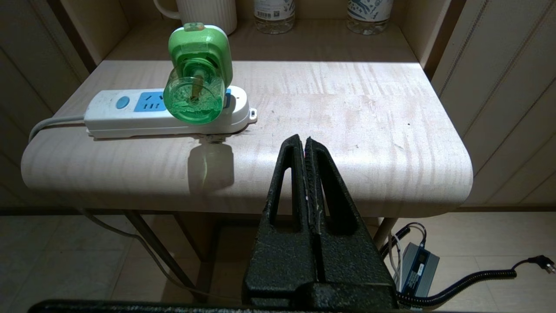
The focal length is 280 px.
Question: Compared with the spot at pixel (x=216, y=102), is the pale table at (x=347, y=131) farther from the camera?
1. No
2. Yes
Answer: 2

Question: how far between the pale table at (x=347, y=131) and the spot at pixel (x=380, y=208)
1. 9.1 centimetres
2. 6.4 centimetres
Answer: 1

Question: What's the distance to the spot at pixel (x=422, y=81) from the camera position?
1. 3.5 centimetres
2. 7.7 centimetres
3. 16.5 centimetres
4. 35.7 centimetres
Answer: 4

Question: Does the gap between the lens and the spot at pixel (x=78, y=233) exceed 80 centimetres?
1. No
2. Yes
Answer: 2

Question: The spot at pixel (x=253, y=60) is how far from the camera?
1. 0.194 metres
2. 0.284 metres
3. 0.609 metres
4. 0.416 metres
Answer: 4

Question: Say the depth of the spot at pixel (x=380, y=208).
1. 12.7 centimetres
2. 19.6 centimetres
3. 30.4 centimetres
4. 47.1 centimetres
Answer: 3

